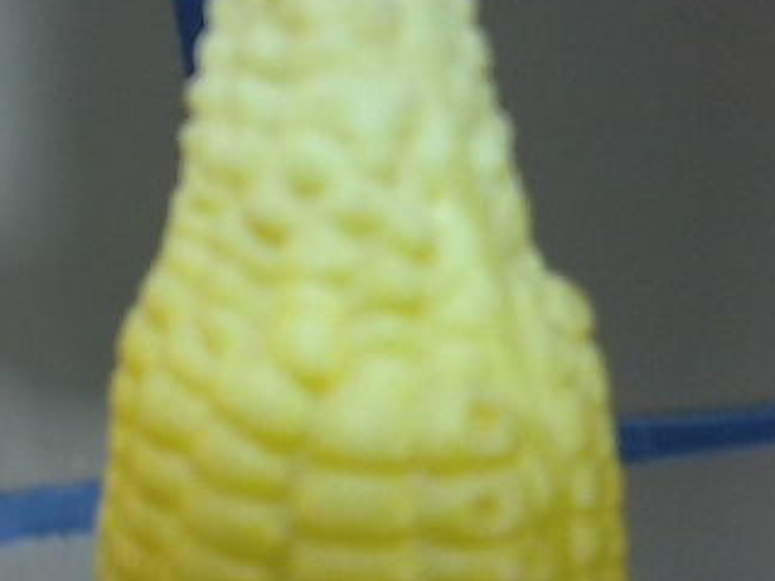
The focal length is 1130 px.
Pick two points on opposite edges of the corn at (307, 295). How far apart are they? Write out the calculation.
True size ≈ 4.3 cm
Edges: (141, 295), (580, 295)
Apparent size = 580 - 141 = 439 px
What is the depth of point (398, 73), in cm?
10.2
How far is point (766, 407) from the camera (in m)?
0.181
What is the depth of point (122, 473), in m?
0.109
